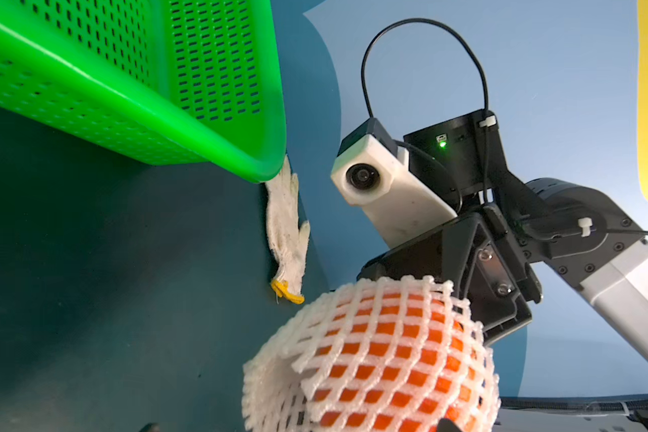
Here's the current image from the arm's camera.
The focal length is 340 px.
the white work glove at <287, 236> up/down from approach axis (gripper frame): 12.3 cm down
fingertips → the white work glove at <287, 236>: 35.3 cm
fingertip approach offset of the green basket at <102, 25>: 20.0 cm
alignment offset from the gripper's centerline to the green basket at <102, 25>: 13.4 cm to the left, then 9.9 cm up
